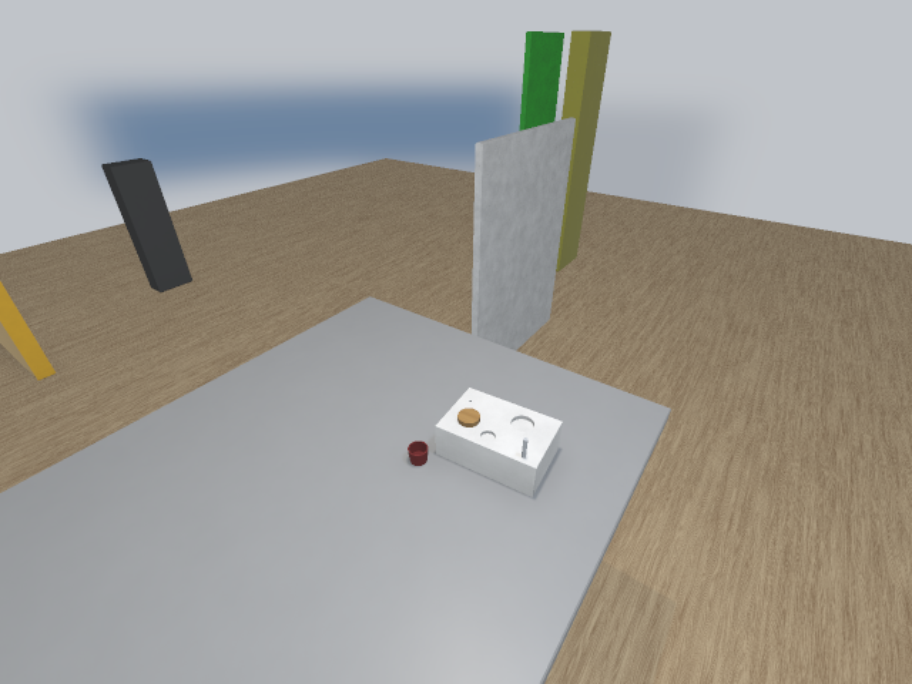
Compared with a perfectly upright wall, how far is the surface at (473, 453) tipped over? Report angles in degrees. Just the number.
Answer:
0
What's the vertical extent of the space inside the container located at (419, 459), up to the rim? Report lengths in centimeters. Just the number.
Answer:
1.9
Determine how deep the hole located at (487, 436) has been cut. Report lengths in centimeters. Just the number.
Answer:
0.5
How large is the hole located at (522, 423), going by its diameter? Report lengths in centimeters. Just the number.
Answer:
3.4
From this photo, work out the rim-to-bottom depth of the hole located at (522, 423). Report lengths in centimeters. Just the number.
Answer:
0.7
